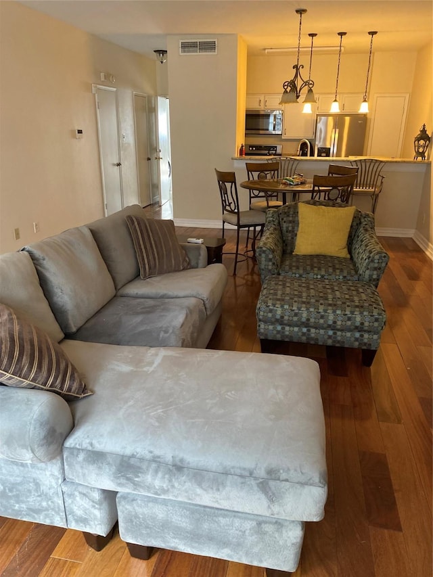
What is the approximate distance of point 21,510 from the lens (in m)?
1.44

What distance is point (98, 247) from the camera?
2.60m

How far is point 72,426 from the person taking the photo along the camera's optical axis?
138 cm

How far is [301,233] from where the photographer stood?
341cm

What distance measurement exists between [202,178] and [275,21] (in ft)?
7.25

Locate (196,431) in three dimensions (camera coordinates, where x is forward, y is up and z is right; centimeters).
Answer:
(133, -45, -6)

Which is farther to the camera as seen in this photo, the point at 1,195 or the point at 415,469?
the point at 1,195

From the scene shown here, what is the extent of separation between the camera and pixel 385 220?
6.02 metres

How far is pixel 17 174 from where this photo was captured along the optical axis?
14.7ft

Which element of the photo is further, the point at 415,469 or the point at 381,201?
the point at 381,201

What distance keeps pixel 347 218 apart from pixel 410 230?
125 inches

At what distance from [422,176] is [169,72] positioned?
3.75m

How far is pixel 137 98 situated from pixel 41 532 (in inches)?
282

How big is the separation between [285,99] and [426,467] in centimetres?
444

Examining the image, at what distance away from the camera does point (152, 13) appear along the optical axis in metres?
4.60

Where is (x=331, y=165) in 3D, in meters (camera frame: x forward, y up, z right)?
(5.14, 1.51, 1.41)

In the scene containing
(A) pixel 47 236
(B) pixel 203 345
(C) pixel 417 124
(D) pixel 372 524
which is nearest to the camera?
(D) pixel 372 524

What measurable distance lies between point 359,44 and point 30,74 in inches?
182

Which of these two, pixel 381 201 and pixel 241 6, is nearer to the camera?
pixel 241 6

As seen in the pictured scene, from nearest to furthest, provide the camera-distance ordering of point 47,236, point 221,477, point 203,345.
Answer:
point 221,477 → point 203,345 → point 47,236

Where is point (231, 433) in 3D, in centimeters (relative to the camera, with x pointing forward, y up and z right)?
(133, -46, 5)

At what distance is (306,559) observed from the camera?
1483mm

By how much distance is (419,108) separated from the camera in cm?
624
